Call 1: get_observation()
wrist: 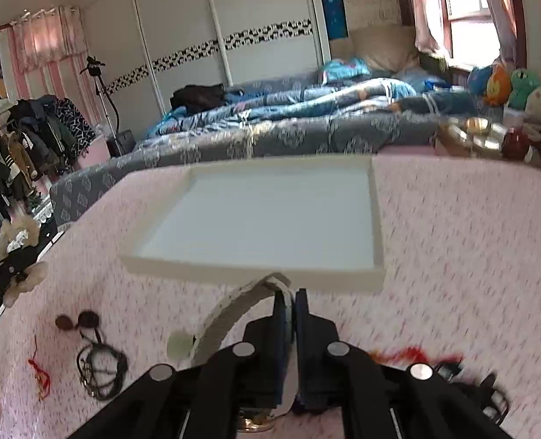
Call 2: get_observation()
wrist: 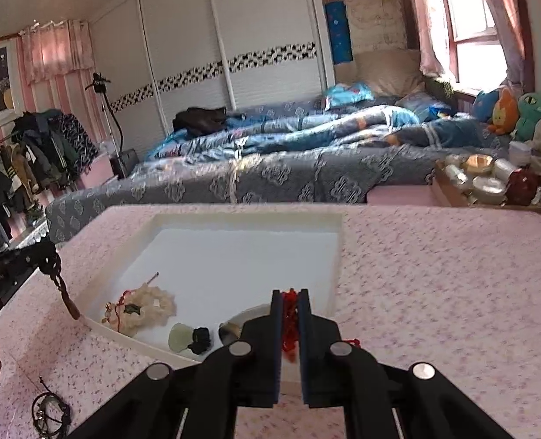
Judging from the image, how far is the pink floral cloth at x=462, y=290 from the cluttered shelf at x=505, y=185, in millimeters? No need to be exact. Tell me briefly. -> About 319 millimeters apart.
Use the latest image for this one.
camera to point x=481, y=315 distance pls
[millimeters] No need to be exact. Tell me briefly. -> That's 201 millimeters.
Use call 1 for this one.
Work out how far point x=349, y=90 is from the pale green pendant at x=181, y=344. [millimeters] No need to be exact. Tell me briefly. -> Close to 1392 millimeters.
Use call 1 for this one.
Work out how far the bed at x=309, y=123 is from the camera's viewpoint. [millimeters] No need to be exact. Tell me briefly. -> Roughly 786 millimeters from the viewpoint.
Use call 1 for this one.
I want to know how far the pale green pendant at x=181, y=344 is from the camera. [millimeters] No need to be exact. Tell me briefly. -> 223 millimeters or so.
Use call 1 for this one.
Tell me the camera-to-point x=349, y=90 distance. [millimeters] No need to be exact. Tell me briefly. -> That's 1250 millimeters.
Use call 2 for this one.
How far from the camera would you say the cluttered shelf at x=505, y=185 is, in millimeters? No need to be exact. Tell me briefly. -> 372 millimeters.
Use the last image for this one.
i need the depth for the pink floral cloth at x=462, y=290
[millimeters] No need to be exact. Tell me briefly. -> It's 236 millimeters away.
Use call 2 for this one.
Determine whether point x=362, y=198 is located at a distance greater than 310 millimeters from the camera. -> Yes.
